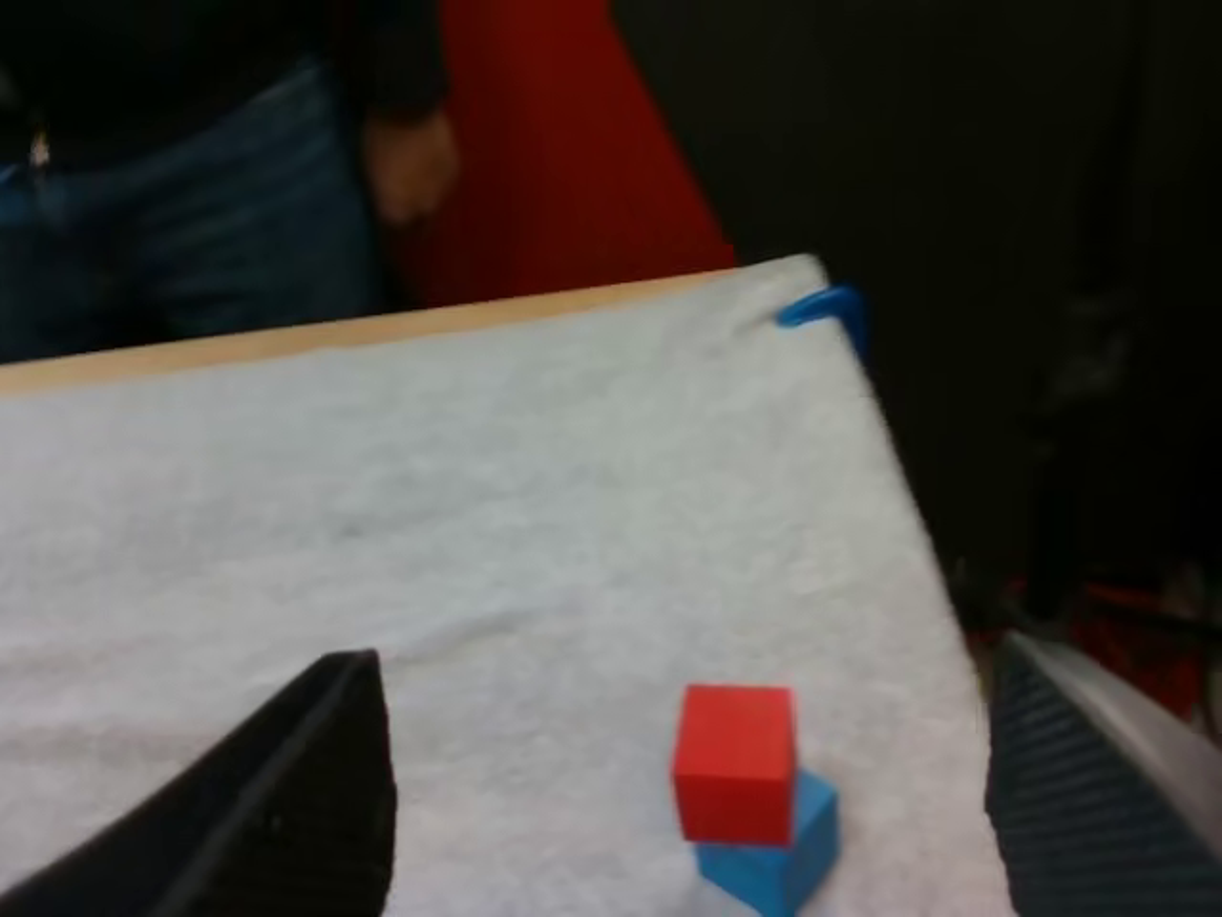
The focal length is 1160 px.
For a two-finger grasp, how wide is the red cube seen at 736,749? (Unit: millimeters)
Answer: About 41 mm, judging by the image.
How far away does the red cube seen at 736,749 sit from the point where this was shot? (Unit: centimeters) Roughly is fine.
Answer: Its depth is about 40 cm.
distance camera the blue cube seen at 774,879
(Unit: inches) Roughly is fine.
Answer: Maybe 16 in.
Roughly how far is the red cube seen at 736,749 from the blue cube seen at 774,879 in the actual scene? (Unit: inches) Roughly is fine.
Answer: I'd say 2 in.
